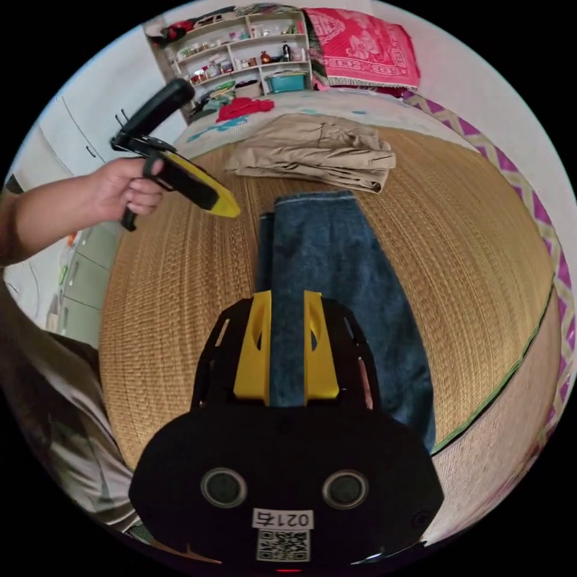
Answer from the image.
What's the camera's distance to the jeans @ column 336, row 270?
It's 24 cm away.
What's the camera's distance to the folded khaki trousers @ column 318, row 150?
It's 29 cm away.
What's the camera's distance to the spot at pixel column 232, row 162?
It's 33 cm away.
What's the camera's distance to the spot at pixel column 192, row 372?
It's 22 cm away.
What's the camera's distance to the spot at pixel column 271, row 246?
It's 27 cm away.
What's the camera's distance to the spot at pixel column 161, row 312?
It's 26 cm away.
